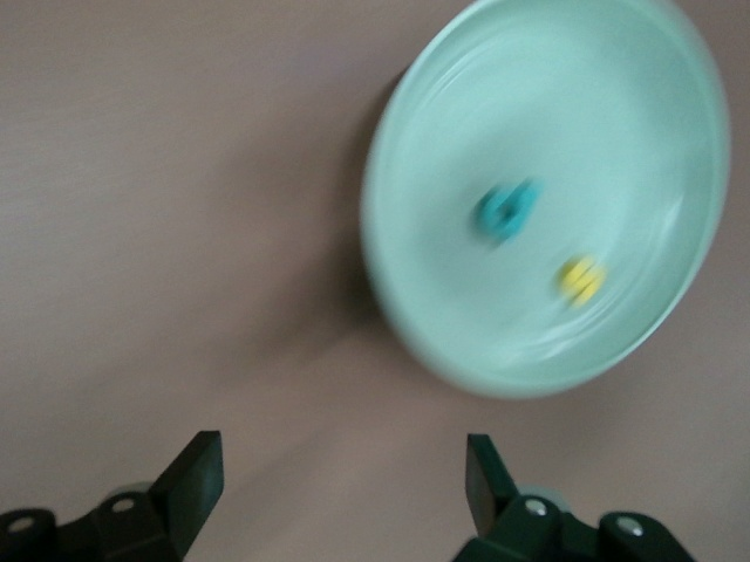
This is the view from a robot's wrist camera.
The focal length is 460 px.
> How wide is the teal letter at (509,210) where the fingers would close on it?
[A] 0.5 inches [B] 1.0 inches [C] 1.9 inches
[B] 1.0 inches
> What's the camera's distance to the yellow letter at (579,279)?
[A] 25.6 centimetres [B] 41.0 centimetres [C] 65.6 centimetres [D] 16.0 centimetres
[A] 25.6 centimetres
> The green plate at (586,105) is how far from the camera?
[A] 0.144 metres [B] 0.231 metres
[B] 0.231 metres
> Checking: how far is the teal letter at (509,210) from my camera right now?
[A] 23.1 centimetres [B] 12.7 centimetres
[A] 23.1 centimetres
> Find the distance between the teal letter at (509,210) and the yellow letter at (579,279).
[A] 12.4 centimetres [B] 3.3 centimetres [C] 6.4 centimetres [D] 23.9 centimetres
[C] 6.4 centimetres
